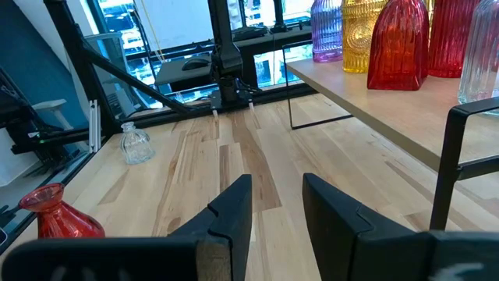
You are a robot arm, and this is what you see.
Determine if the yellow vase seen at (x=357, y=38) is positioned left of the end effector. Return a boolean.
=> false
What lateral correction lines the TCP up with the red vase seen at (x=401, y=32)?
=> I'd say 13.3 centimetres to the right.
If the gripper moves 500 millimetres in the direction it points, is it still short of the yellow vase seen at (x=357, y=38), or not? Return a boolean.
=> false
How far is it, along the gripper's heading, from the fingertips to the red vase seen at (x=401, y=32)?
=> 17.3 centimetres along the approach axis.
